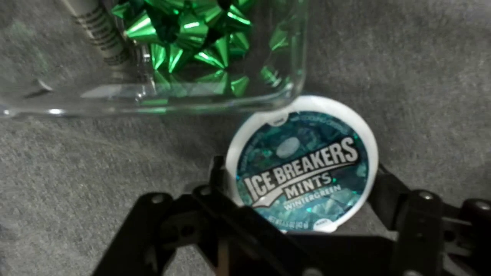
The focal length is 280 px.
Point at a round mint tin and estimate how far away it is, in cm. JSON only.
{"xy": [302, 163], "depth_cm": 14.4}
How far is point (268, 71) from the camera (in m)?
0.157
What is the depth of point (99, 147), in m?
0.176
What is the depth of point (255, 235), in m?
0.086
